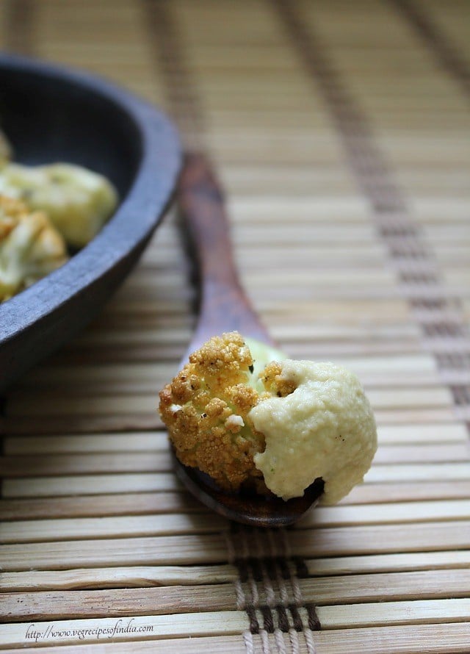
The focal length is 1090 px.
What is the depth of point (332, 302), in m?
0.274
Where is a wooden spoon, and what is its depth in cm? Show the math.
Position in the image: (217, 321)
Endpoints: (194, 153), (255, 524)
Span in the image = sqrt((255 - 194)^2 + (524 - 153)^2) = 376 px
Physical span ≈ 8.5 cm
Depth = focal length * physical span / span in the image = 1090 * 8.5 / 376 = 24.6 cm
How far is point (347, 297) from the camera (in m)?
0.277
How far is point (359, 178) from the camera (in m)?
0.328
